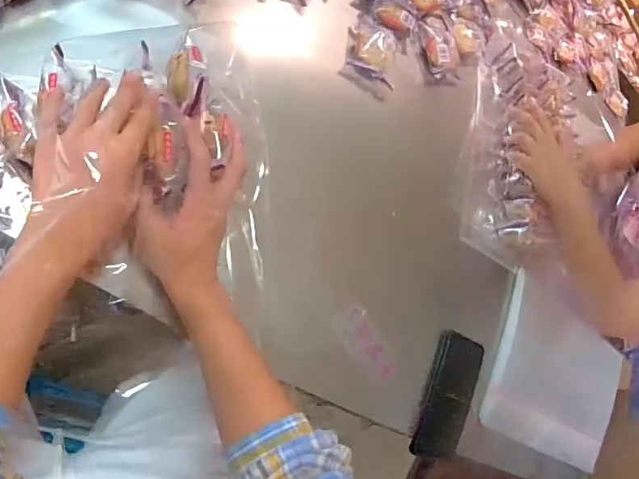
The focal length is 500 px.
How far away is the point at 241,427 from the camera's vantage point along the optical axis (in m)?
0.397

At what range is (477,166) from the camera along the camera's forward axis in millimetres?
733

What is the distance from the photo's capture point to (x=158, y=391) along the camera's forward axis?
557 millimetres

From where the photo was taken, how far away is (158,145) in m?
0.422

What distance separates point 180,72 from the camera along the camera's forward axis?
0.451m

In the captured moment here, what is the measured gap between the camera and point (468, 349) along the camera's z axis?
63.8 cm

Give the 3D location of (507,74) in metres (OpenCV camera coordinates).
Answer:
(0.333, -0.260, 0.772)

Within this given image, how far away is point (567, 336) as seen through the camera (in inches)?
27.88

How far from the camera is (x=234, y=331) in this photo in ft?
1.387

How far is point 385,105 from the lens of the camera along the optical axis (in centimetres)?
66.6

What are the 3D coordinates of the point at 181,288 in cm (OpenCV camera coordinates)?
(-11.8, 4.3, 41.8)
